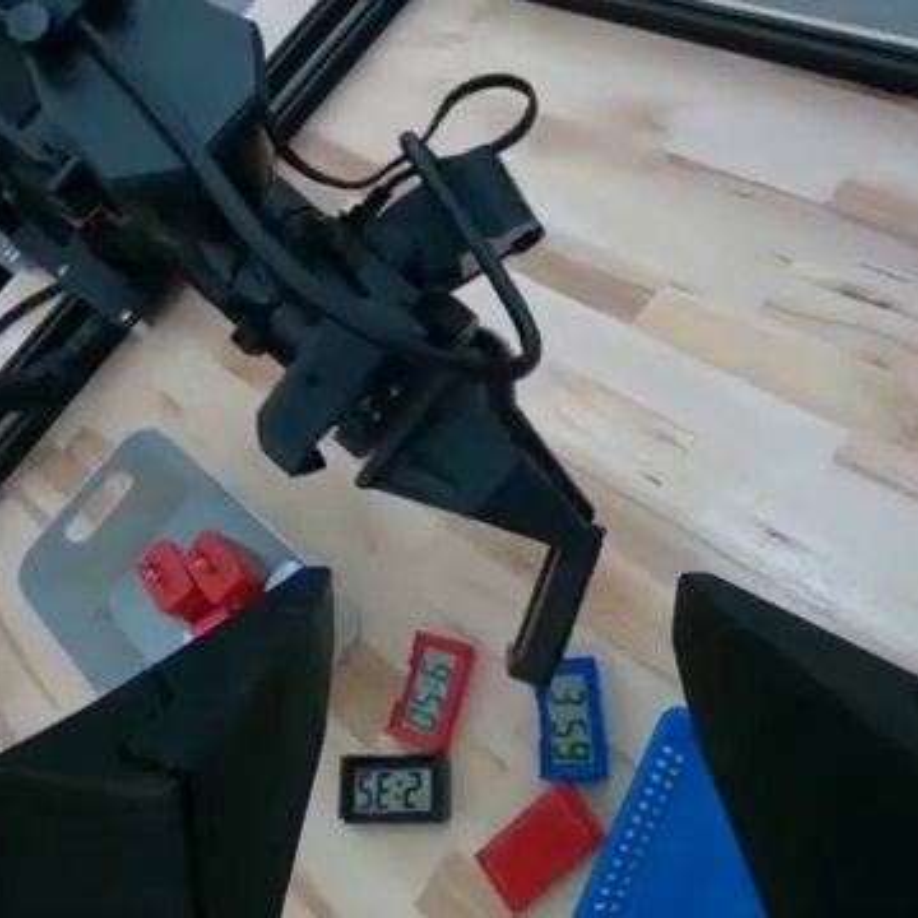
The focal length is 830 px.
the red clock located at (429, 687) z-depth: 483 mm
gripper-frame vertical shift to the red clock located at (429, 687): down 236 mm
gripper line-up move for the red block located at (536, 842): right 43 mm and down 276 mm
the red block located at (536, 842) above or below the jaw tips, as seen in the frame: below
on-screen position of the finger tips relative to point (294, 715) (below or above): above
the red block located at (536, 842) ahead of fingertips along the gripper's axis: 233 mm
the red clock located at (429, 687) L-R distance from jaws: left 12 mm
